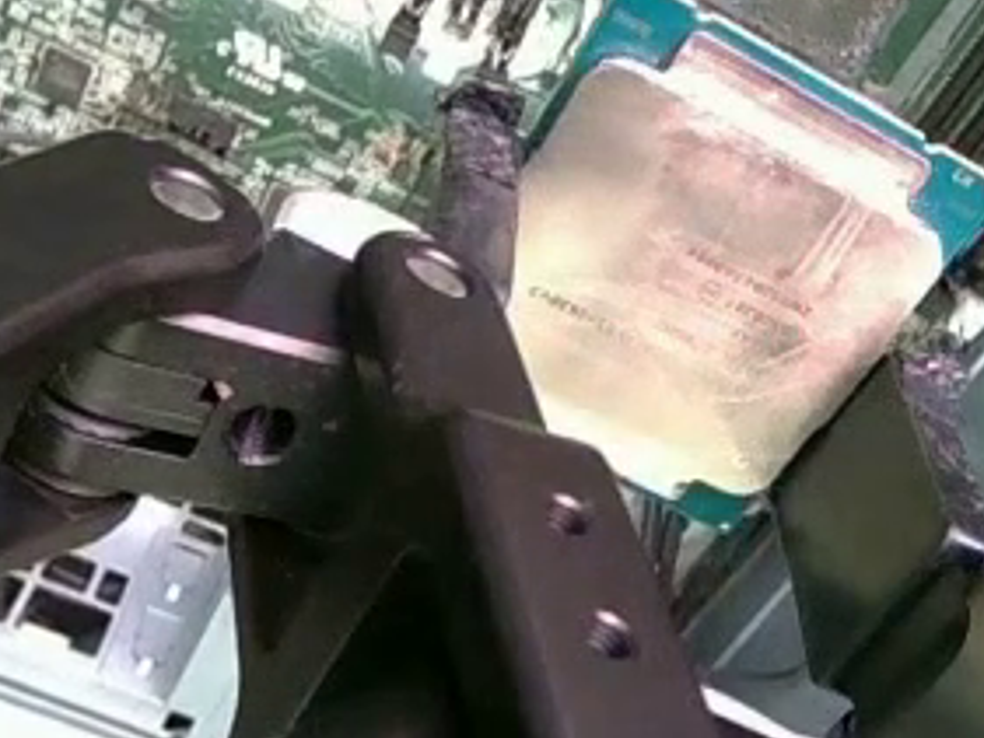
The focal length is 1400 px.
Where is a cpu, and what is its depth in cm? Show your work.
Pixel: (733, 288)
Edges: (529, 159), (871, 364)
Apparent size = sqrt((871 - 529)^2 + (364 - 159)^2) = 399 px
True size: about 4.2 cm
Distance from the camera = focal length * true size / apparent size = 1400 * 4.2 / 399 = 14.7 cm
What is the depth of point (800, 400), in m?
0.15
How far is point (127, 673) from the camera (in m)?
0.32
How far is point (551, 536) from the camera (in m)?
0.08
